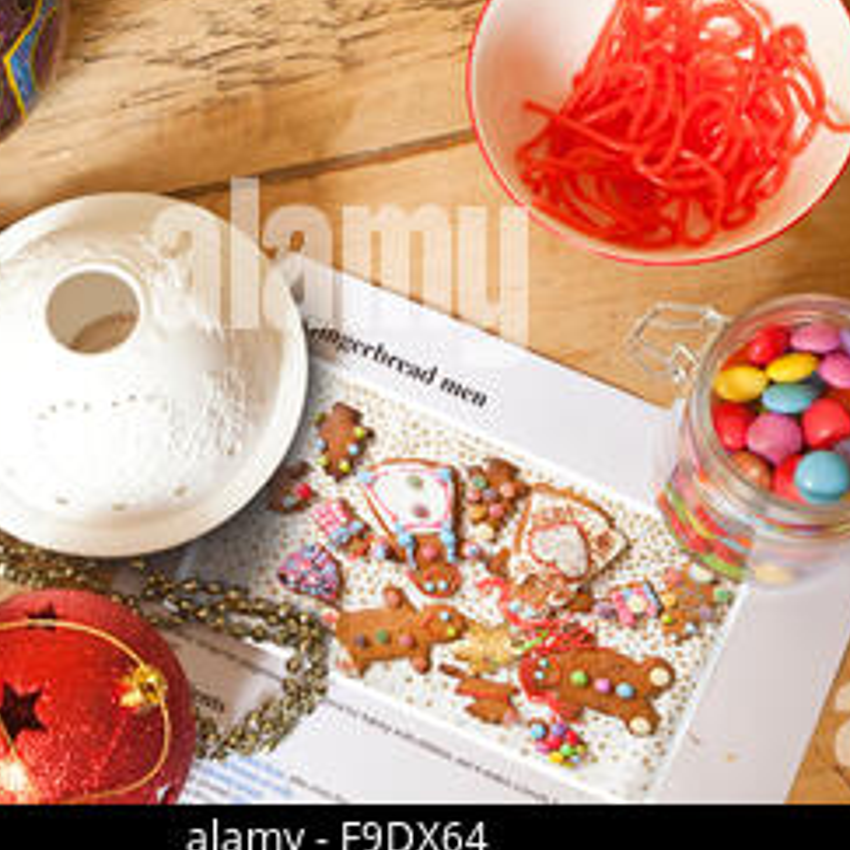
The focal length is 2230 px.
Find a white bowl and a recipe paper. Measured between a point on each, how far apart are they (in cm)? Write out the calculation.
White bowl: at (571, 26), depth ≈ 61.2 cm
Recipe paper: at (418, 711), depth ≈ 60.3 cm
Gap across the image ≈ 19.2 cm
Depth gap = 61.2 - 60.3 = 0.9 cm
Distance = √(gap across the image² + depth gap²) = √(19.2² + 0.9²) = 19.2 cm
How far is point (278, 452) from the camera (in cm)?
60.0
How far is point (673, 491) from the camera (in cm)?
60.2
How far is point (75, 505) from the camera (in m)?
0.592
